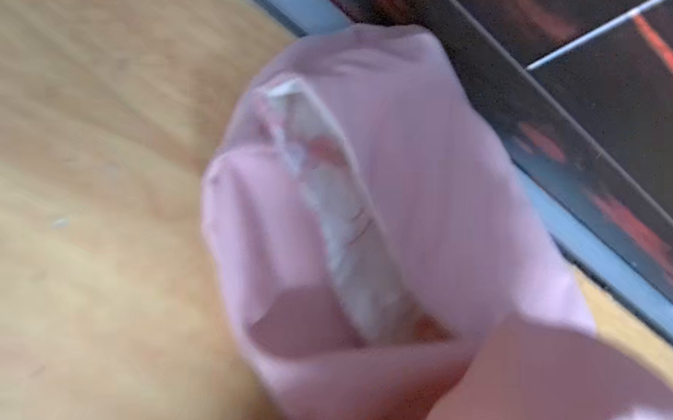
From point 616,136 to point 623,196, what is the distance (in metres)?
0.048

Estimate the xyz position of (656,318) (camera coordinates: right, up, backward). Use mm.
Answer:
(221, -70, -315)

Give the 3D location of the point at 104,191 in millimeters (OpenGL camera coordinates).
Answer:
(-78, 4, -187)

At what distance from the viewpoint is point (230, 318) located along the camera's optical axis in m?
0.194

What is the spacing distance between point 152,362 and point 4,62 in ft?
0.337

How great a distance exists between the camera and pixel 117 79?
0.195 meters

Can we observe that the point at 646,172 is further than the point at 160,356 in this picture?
Yes

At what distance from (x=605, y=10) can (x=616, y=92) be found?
0.129 feet

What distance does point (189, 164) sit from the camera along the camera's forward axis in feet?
0.654

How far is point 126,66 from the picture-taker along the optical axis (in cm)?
19.7

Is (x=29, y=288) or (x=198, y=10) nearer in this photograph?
(x=29, y=288)

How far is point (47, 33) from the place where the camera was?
0.189m

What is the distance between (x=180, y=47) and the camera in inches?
8.12

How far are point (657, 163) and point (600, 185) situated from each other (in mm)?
37

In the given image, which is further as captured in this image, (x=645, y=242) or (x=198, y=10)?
(x=645, y=242)

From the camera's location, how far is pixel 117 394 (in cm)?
17.6

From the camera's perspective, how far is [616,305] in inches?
10.99
